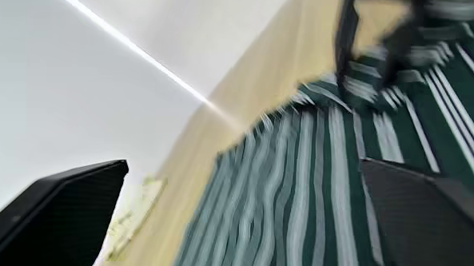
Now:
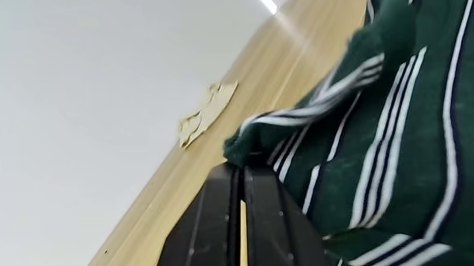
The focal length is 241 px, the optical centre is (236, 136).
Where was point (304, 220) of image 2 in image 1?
on the gripper
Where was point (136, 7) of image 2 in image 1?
[44, 118]
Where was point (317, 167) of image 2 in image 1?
moved
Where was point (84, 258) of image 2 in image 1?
out of view
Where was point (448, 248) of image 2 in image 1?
out of view
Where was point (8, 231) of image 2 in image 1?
out of view
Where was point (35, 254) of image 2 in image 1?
out of view
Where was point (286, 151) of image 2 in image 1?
moved
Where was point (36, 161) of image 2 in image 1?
out of view
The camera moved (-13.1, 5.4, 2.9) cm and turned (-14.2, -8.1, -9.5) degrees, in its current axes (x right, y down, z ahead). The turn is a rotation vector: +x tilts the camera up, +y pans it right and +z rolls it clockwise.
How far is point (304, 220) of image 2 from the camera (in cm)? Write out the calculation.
In image 1: it moves with the camera, so can't triangulate
Depth by eye ≈ 6.4 cm
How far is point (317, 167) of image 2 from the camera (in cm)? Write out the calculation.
In image 1: it moved, so can't triangulate
Depth by eye ≈ 9.5 cm
